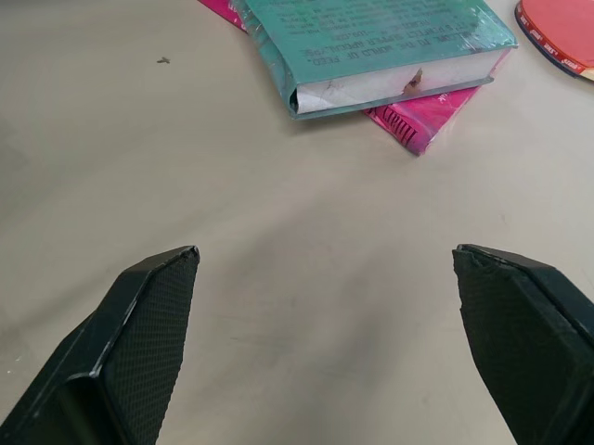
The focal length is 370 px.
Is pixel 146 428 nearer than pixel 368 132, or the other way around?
pixel 146 428

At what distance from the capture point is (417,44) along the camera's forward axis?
216mm

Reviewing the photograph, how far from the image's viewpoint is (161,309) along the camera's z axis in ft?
0.246

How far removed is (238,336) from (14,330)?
0.086 m

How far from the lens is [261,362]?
13.9 cm

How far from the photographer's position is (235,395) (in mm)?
128

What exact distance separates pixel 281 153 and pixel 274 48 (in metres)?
0.060

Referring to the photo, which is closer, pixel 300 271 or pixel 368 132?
pixel 300 271

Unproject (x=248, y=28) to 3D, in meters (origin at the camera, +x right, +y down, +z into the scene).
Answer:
(-0.028, -0.121, 0.231)

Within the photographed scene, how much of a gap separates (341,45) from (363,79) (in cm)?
2.5

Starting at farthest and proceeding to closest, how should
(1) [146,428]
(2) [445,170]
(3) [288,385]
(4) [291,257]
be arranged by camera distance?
(2) [445,170]
(4) [291,257]
(3) [288,385]
(1) [146,428]

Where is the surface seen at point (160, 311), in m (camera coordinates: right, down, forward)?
(-0.027, 0.019, 0.074)

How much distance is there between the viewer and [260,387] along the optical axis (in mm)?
133

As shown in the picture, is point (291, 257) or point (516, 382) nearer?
point (516, 382)

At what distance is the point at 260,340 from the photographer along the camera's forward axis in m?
0.145

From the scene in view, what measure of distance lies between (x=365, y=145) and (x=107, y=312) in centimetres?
18.3

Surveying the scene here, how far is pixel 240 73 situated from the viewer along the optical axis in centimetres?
23.5

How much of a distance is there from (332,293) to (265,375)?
0.046 m

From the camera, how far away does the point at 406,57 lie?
0.208 meters

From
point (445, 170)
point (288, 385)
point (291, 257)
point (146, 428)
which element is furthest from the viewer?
point (445, 170)

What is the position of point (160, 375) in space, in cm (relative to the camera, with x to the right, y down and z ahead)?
(-2.7, 3.1, 7.3)

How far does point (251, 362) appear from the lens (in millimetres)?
138

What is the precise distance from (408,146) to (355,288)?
4.06 inches
